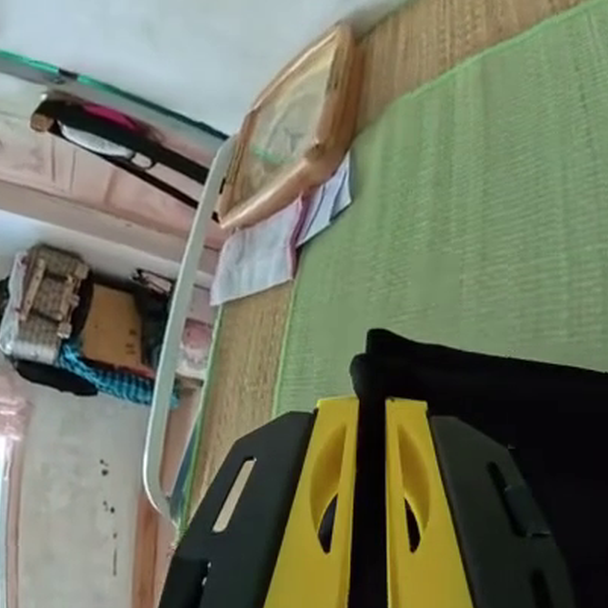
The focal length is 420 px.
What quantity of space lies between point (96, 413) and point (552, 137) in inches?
126.89

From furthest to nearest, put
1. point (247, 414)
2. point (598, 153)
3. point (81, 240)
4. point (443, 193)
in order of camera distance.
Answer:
1. point (81, 240)
2. point (247, 414)
3. point (443, 193)
4. point (598, 153)

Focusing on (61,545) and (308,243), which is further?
(61,545)

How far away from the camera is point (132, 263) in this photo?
91.02 inches

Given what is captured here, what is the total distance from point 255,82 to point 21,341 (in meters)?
1.821

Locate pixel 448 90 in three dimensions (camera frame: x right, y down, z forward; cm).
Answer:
(18.7, -31.0, 55.5)

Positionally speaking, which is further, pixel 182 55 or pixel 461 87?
pixel 182 55

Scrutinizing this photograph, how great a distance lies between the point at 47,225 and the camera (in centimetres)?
197.8

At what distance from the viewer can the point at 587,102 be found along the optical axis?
35.9cm

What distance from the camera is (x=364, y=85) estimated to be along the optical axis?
762mm

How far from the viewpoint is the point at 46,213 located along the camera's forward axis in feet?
6.349

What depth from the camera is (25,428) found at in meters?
2.605

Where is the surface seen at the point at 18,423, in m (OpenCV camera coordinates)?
(-2.026, 0.701, 2.583)

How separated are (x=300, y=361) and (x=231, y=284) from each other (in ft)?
1.161

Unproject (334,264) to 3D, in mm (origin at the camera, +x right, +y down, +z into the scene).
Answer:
(45, -60, 652)

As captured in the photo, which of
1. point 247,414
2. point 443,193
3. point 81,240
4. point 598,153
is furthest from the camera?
point 81,240

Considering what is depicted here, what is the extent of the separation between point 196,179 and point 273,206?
0.504 meters

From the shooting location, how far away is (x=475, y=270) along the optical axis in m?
0.420

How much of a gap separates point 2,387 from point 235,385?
2649 millimetres

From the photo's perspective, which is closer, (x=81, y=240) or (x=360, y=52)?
(x=360, y=52)

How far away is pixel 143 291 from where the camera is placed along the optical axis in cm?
251.1

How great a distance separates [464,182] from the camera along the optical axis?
474 millimetres

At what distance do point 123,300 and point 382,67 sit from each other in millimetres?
2131
